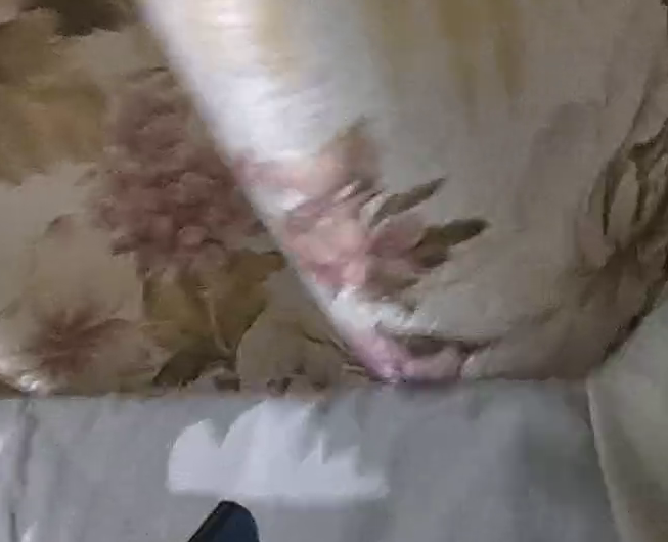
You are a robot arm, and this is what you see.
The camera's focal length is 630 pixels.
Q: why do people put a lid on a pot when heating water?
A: It keeps the heat and steam in, so the water boils sooner.
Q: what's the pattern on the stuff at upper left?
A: large flowers and leaves
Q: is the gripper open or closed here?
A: Can't tell, not enough of the gripper is in view.
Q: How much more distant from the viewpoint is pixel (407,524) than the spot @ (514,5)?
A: Roughly 2.1 in.
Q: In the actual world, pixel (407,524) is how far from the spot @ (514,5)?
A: Roughly 5.3 in.
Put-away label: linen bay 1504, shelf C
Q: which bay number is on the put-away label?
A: bay 1504
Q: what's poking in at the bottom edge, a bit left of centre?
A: a dark blunt tip, maybe a gripper finger
